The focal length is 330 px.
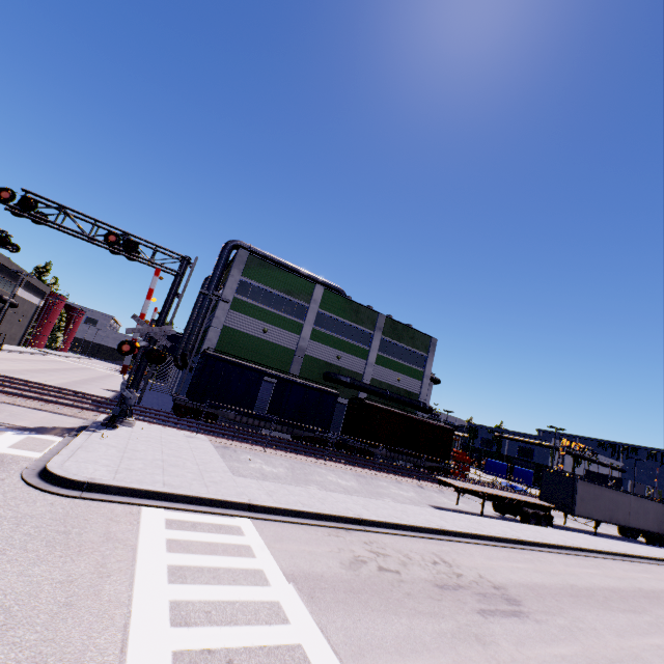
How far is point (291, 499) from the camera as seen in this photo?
1138 centimetres

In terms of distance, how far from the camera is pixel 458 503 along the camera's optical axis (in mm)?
21672

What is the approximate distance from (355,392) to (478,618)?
2711cm

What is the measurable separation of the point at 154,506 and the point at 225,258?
25023mm

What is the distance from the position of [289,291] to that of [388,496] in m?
20.0

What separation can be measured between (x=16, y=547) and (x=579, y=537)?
26.6 m

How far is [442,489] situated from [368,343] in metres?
15.5

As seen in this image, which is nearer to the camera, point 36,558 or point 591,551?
point 36,558

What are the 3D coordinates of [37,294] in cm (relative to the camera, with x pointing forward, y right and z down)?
(5541, -4909, -632)

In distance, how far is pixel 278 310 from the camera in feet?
103

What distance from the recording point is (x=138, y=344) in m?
15.7

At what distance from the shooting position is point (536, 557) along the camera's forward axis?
1387cm

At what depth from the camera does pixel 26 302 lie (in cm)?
5253

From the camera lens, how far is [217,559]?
6730 millimetres

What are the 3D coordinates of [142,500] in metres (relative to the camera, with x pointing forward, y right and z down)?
(8.40, -4.79, 4.26)

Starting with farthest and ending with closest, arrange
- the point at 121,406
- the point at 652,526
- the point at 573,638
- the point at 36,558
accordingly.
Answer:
1. the point at 652,526
2. the point at 121,406
3. the point at 573,638
4. the point at 36,558

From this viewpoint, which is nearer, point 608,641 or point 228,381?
point 608,641

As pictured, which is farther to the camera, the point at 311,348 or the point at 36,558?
the point at 311,348

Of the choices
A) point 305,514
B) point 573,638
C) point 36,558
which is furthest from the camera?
point 305,514

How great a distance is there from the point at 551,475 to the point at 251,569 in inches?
1116

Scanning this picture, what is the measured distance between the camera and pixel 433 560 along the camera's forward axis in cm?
1010

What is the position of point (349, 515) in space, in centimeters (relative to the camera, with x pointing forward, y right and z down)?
(1137, 59, 627)

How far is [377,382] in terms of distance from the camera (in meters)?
35.8
